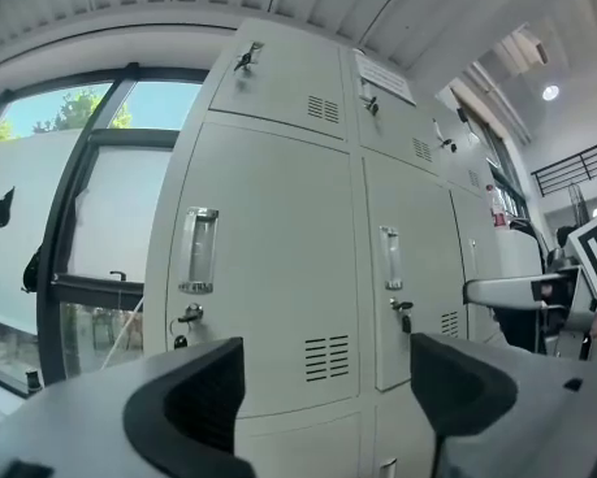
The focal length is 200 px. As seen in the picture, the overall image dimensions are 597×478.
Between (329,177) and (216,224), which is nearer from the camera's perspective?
(216,224)

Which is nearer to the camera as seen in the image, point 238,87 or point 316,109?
point 238,87

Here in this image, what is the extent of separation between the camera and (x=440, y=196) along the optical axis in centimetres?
41.3

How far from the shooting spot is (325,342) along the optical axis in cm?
25.4

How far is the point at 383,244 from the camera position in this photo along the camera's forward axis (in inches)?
12.58

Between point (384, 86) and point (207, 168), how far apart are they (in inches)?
21.65

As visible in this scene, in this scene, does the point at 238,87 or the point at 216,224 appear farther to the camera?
the point at 238,87

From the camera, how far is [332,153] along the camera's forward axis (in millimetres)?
340

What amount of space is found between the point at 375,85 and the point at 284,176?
1.459ft

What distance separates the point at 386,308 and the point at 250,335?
0.215 meters

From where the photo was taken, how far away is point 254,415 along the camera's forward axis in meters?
0.204

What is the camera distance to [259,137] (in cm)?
30.6

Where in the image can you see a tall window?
(87,216)

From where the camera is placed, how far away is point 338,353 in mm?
255

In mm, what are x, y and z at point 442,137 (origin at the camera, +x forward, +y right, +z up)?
(507, 467, 350)

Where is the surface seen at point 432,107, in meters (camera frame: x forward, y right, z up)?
(0.548, 0.476, 0.502)

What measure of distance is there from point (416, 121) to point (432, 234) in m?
0.368

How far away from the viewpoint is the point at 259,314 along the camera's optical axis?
0.796 feet
